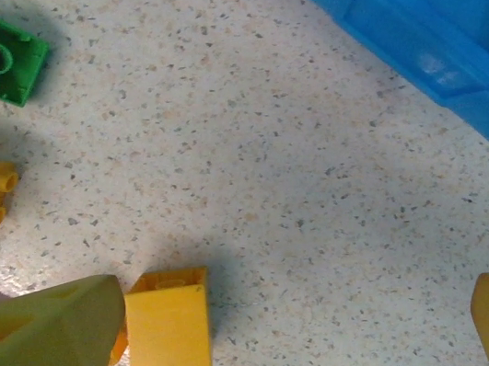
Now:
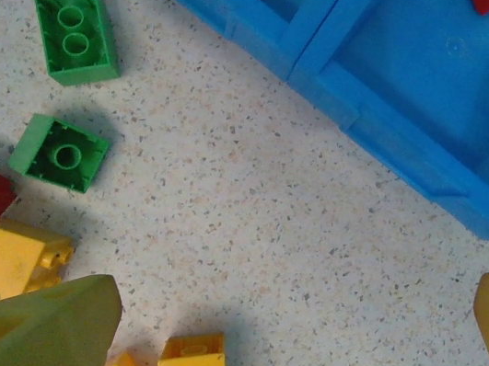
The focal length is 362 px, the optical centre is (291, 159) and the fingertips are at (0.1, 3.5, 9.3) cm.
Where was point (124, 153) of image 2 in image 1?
[71, 60]
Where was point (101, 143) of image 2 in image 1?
[39, 46]
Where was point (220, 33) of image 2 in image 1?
out of view
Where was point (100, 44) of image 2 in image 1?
out of view
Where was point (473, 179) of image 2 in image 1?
out of view
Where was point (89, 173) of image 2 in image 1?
[27, 82]
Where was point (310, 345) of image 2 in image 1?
[307, 276]
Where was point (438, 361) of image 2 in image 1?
[449, 288]
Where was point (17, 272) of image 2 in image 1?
out of view
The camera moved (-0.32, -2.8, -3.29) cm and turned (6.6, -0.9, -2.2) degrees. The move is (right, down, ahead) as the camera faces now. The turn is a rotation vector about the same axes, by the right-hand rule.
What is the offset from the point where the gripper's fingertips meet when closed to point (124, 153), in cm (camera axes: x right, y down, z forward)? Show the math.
Match in image 1: (71, 60)
Lens distortion: small
Corrected for the turn = (71, 60) rotated by (-6.6, 0.9, 2.2) degrees = (87, 96)
Shift in y = 96 - 153 = -57 px
Pixels from centre = 96 - 159 = -63 px
Depth = (focal length * move down - pixels from centre * move ahead) / shift = (362 * (-2.8) - (-63) * (-3.29)) / (-57) = (-1013.6 - 207.27) / (-57) = -1220.87 / (-57) = 21.4 cm
Right of the camera = (x - centre x) * depth / focal length = (124 - 291) * 21.4 / 362 = -9.9 cm
Down from the camera = (y - centre y) * depth / focal length = (153 - 159) * 21.4 / 362 = -0.4 cm
From the fingertips = (right, down, depth) - fingertips = (-9.9, -0.4, 21.4) - (0.1, 3.5, 9.3) = (-10.0, -3.9, 12.1) cm
Is that point where the fingertips would close? no
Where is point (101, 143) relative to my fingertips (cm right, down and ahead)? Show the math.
Match in image 1: (39, 46)
Lens distortion: small
Corrected for the turn = (39, 46) rotated by (-6.6, 0.9, 2.2) degrees = (58, 82)
Shift in y = 82 - 143 = -61 px
Pixels from centre = 82 - 159 = -77 px
Depth = (focal length * move down - pixels from centre * move ahead) / shift = (362 * (-2.8) - (-77) * (-3.29)) / (-61) = (-1013.6 - 253.33) / (-61) = -1266.93 / (-61) = 20.8 cm
Right of the camera = (x - centre x) * depth / focal length = (101 - 291) * 20.8 / 362 = -10.9 cm
Down from the camera = (y - centre y) * depth / focal length = (143 - 159) * 20.8 / 362 = -0.9 cm
From the fingertips = (right, down, depth) - fingertips = (-10.9, -0.9, 20.8) - (0.1, 3.5, 9.3) = (-11.0, -4.4, 11.5) cm
Is that point where the fingertips would close? no
